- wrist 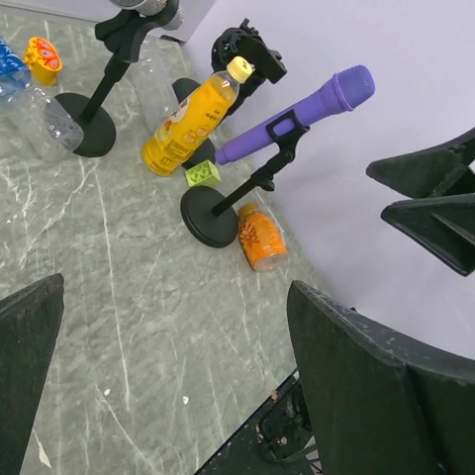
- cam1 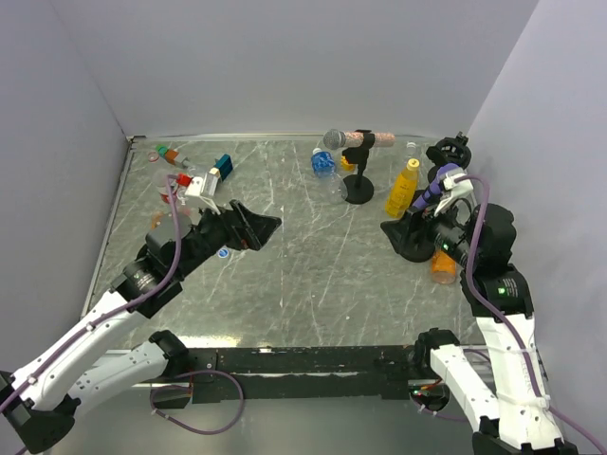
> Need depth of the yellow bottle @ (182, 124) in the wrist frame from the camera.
56.0 cm
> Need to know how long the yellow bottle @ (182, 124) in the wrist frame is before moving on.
21.8 cm
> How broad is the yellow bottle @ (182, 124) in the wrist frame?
6.2 cm
